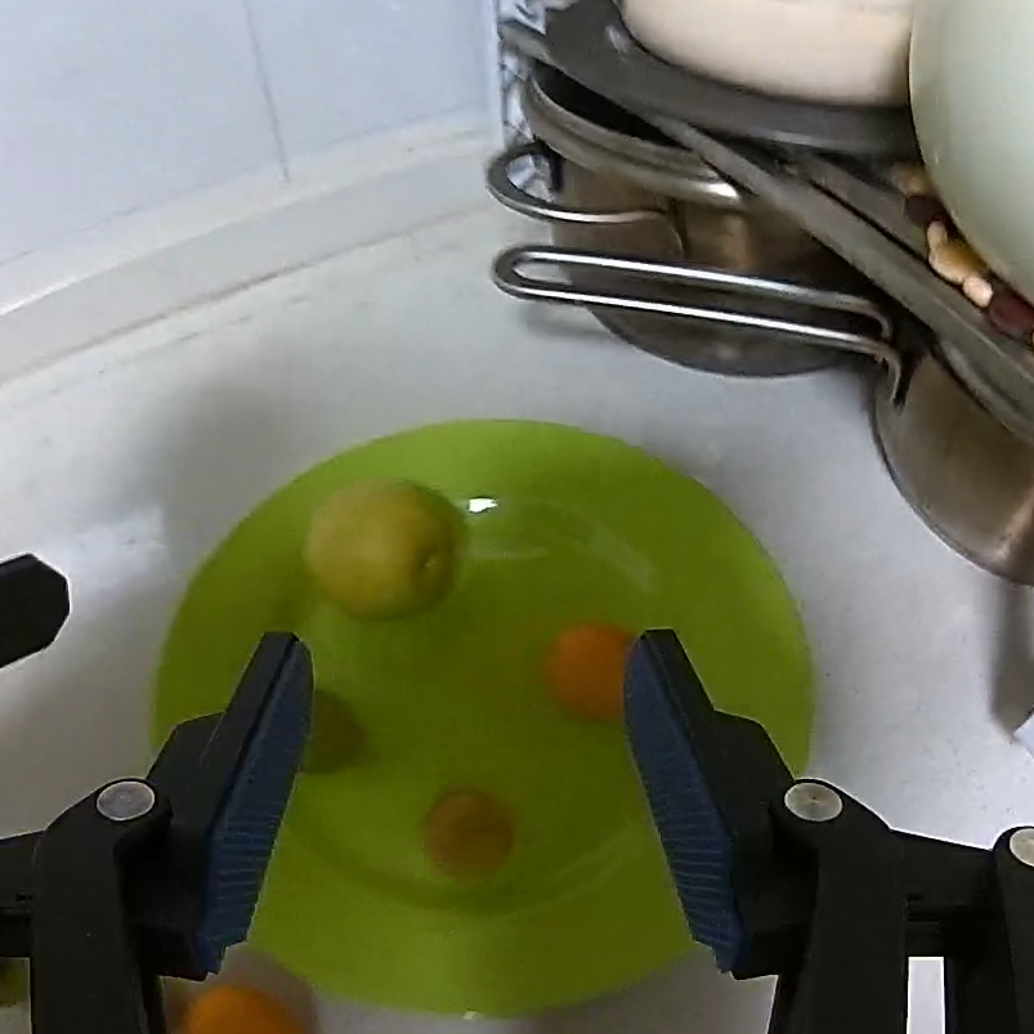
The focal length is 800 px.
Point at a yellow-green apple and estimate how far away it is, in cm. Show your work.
Pixel: (386, 551)
Opposite edges: (306, 536), (459, 566)
Span in the image = √((459 - 306)² + (566 - 536)²) = 156 px
Physical span ≈ 5.3 cm
Distance from the camera = focal length × physical span / span in the image = 800 × 5.3 / 156 = 27.2 cm
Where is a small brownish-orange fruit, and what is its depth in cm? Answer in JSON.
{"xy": [470, 832], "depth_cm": 20.6}
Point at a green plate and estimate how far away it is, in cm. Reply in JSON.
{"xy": [715, 581], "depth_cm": 26.6}
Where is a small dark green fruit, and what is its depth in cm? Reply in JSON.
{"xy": [331, 729], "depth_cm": 24.7}
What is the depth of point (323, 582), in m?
0.26
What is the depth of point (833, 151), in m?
0.24
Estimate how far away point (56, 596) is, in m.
0.13
